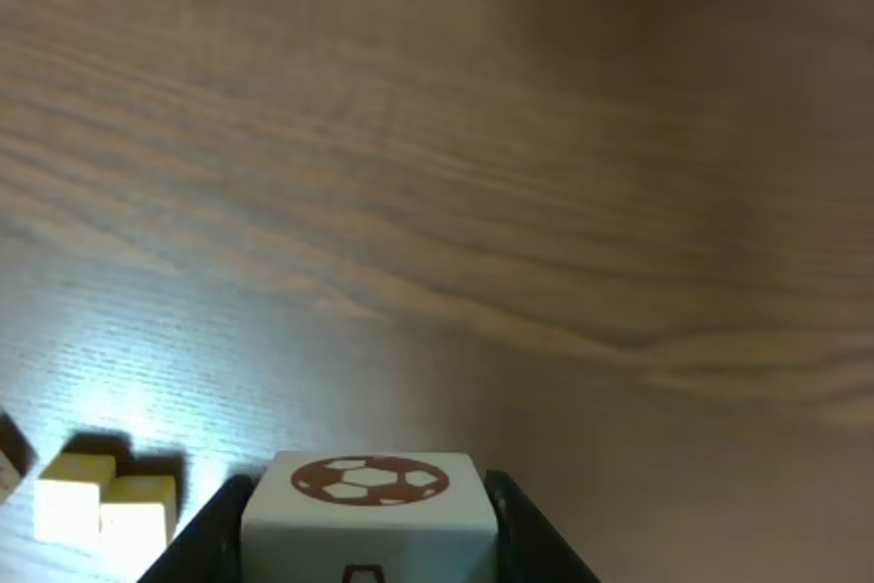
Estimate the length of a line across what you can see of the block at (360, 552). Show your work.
Real span ≈ 2.9 cm
Edge pixels: (242, 552), (493, 552)
Apparent span = 493 − 242 = 251 px
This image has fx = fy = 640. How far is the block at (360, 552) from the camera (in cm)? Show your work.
Distance = focal length × real span ÷ apparent span = 640 × 2.9 ÷ 251 = 7.4 cm
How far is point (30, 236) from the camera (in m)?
0.308
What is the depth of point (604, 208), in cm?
32.7
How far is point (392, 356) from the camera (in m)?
0.334
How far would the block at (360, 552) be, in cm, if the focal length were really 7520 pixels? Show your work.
Distance = focal length × real span ÷ apparent span = 7520 × 2.9 ÷ 251 = 86.9 cm
